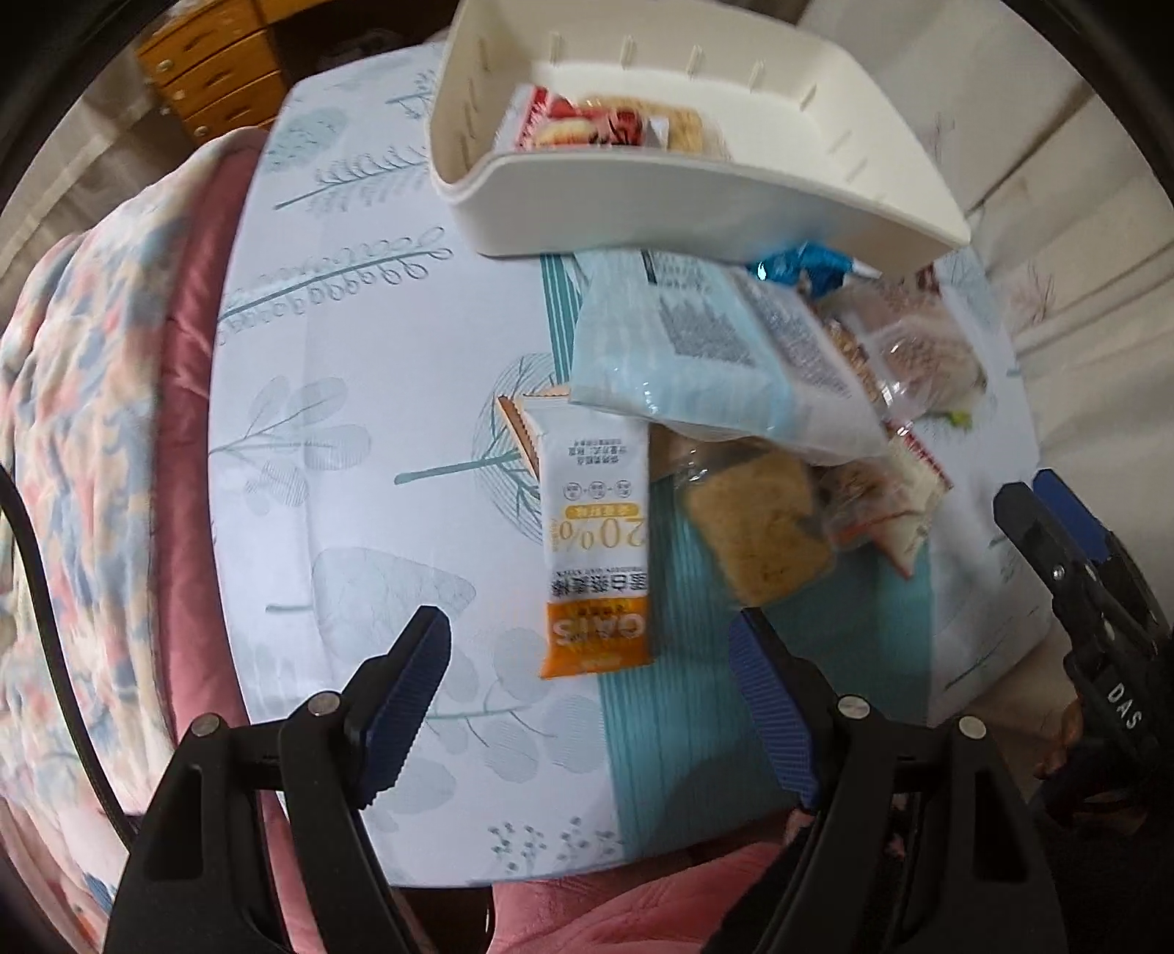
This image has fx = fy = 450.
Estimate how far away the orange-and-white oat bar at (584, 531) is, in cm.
17.8
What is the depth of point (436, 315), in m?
0.217
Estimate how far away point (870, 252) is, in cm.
20.1
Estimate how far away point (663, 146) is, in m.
0.209
